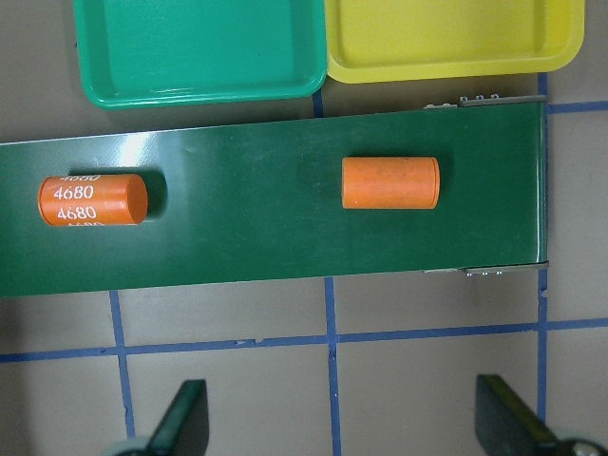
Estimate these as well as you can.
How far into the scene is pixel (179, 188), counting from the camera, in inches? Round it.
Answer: Depth: 17in.
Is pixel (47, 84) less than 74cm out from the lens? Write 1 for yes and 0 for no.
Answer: 1
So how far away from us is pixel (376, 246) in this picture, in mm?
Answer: The depth is 422mm.
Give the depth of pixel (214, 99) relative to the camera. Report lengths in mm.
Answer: Approximately 445mm.
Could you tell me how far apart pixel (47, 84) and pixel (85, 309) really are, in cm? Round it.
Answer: The distance is about 25cm.
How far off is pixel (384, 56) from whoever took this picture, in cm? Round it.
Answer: I'd estimate 46cm.
